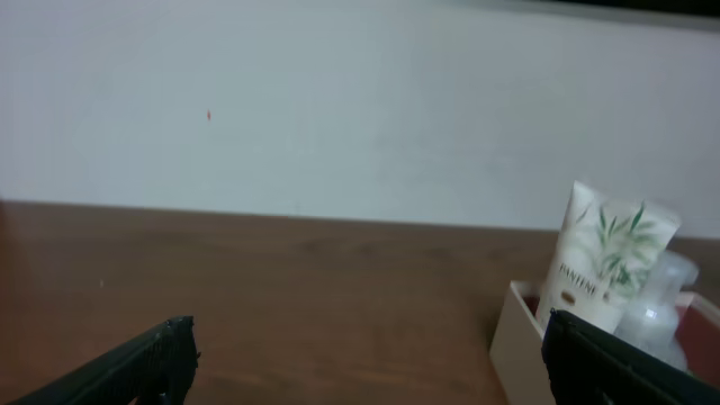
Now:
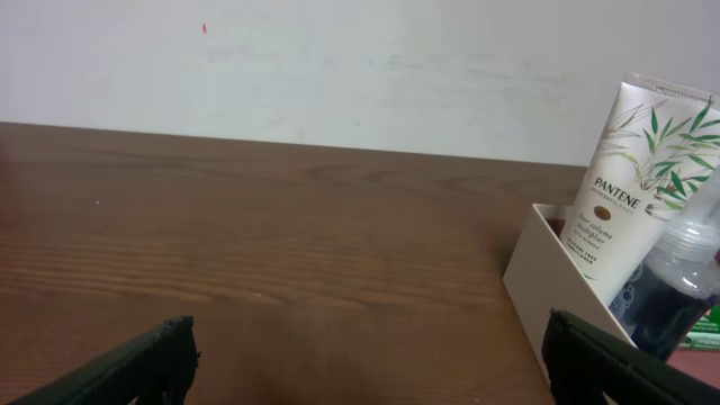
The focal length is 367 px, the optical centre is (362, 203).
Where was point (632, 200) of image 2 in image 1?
[592, 287]
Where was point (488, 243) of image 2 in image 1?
[475, 315]
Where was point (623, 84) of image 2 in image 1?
[575, 184]
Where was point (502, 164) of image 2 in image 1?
[487, 231]
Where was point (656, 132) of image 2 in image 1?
[605, 228]
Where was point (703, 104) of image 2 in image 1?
[638, 206]
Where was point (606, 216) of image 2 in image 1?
[572, 300]
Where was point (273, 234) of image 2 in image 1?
[270, 312]
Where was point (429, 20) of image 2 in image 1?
[412, 106]
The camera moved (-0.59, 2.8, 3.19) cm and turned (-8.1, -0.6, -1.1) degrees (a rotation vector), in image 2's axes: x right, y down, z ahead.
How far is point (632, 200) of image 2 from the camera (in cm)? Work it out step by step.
Match in image 1: (592, 287)
Lens distortion: small
With the camera's turn undone = (592, 287) rotated by (8.1, 0.6, 1.1) degrees = (591, 238)
Parallax in x = 591 - 632 = -41 px
Pixels from centre = 591 - 362 = 229 px
Depth = (focal length * move right - pixels from centre * move ahead) / parallax = (367 * (-0.59) - 229 * 3.19) / (-41) = (-216.53 - 730.51) / (-41) = -947.04 / (-41) = 23.1 cm
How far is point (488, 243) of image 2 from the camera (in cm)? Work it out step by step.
Match in image 1: (475, 315)
Lens distortion: small
With the camera's turn undone = (475, 315) rotated by (8.1, 0.6, 1.1) degrees = (474, 263)
Parallax in y = 263 - 243 = 20 px
Pixels from centre = 263 - 203 = 60 px
Depth = (focal length * move down - pixels from centre * move ahead) / parallax = (367 * 2.8 - 60 * 3.19) / 20 = (1027.6 - 191.4) / 20 = 836.2 / 20 = 41.8 cm
